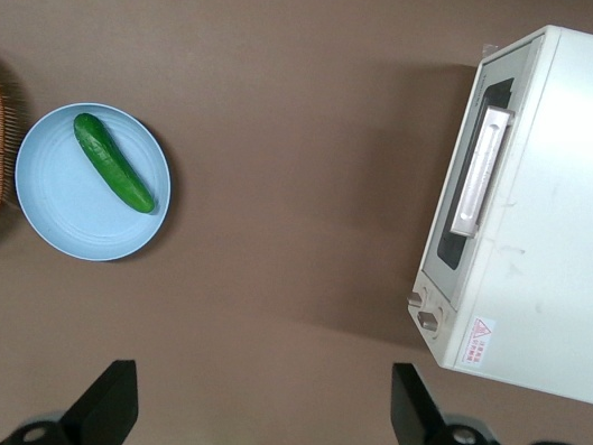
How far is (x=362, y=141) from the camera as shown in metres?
0.622

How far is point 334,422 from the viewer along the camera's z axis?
27.65 inches

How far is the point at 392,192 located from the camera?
2.076ft

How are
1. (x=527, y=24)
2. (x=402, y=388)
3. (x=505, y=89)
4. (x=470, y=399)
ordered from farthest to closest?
(x=470, y=399) → (x=527, y=24) → (x=505, y=89) → (x=402, y=388)

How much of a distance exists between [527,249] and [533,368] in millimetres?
129

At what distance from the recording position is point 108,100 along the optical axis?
622 mm

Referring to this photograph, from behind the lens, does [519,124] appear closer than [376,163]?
Yes

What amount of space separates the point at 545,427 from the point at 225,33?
2.568 ft

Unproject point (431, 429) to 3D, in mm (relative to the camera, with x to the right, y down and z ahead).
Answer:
(32, 50, 104)

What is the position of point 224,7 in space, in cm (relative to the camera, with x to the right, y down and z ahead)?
(-10.0, -30.1, 59.5)

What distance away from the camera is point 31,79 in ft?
2.033

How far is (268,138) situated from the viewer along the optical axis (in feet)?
2.051

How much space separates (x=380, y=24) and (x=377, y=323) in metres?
0.439

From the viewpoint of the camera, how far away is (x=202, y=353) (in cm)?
68.8

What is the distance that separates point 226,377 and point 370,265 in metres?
0.291

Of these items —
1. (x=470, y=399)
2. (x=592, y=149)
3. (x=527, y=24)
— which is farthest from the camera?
(x=470, y=399)

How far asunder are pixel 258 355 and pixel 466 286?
1.210ft

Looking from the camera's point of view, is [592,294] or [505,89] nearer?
[592,294]

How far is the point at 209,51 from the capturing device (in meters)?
0.606

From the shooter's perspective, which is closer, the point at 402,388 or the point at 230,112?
the point at 402,388

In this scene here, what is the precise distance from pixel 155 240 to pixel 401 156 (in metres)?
0.389

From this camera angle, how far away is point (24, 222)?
25.91 inches

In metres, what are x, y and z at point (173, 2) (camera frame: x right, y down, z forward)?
(-0.173, -0.308, 0.596)
